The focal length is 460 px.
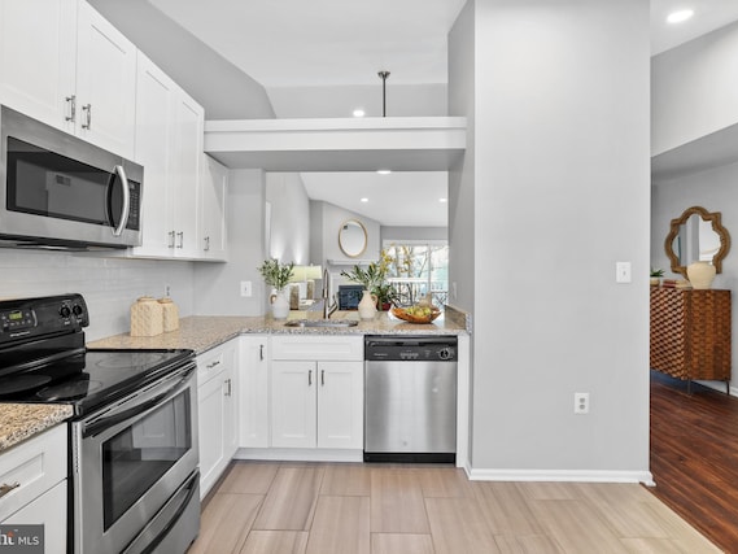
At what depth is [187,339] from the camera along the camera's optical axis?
2.38 metres

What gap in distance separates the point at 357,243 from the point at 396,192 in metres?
2.60

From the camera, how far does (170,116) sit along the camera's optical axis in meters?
2.46

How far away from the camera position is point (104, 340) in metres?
2.34

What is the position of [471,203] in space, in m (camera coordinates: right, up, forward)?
(0.59, 0.43, 2.68)

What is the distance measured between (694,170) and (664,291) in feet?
4.13

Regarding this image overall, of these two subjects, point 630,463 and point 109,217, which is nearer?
point 109,217

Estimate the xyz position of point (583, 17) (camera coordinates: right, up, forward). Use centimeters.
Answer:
(119, 144, 256)

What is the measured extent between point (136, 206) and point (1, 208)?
0.76m

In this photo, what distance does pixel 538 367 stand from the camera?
2.60 m

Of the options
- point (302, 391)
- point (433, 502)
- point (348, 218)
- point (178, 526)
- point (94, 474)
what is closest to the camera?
point (94, 474)

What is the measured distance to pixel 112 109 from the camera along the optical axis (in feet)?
6.28

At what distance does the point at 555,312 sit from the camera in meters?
2.59

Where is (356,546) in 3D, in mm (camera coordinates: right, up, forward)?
(-56, -1166, 1997)

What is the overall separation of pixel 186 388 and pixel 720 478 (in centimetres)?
296

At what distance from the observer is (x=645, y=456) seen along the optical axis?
2587mm

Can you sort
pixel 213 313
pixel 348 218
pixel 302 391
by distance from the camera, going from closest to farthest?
pixel 302 391
pixel 213 313
pixel 348 218

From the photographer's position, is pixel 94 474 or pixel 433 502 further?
pixel 433 502

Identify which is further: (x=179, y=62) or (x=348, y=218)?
(x=348, y=218)

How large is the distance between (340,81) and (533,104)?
178cm

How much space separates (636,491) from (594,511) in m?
0.39

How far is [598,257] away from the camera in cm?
258

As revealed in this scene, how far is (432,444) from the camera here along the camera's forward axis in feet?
9.14
